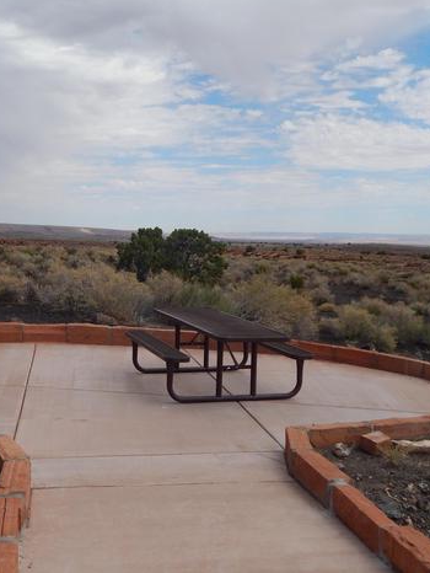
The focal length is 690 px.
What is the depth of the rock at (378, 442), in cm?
549.2
